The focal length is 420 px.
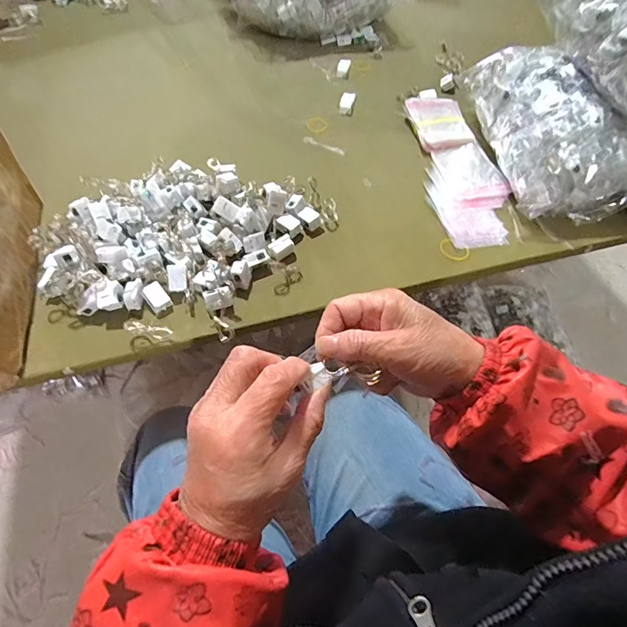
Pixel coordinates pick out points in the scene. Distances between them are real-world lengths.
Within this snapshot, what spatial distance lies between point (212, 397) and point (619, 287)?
4.327ft

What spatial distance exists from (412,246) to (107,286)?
1.078 ft

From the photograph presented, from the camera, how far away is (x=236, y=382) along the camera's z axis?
227 mm

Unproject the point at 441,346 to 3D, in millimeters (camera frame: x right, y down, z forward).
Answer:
(81, 21, 262)

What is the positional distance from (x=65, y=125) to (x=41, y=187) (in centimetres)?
14.5

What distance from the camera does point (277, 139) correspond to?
23.26 inches

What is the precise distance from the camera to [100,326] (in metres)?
0.408

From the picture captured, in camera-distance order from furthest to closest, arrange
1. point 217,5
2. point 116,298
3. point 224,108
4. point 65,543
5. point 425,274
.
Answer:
point 217,5, point 65,543, point 224,108, point 425,274, point 116,298

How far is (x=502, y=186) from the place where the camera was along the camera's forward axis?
21.10 inches

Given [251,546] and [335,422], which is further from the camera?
[335,422]

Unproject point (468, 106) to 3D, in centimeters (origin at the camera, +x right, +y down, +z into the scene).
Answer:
(23.1, -30.9, 61.9)

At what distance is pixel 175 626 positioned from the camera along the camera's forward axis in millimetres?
195

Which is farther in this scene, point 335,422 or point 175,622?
point 335,422

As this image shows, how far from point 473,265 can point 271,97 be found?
16.70 inches

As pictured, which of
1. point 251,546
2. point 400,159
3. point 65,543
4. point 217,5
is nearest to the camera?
point 251,546

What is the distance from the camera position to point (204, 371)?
0.964 m

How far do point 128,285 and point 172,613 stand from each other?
0.987 ft

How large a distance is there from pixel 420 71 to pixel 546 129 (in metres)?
0.346

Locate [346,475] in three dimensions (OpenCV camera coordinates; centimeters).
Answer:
(3.5, 17.2, 44.0)

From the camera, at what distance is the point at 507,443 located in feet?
0.850

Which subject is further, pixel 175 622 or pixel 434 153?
pixel 434 153

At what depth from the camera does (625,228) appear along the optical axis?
0.511 metres

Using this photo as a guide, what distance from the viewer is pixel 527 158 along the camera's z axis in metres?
0.485
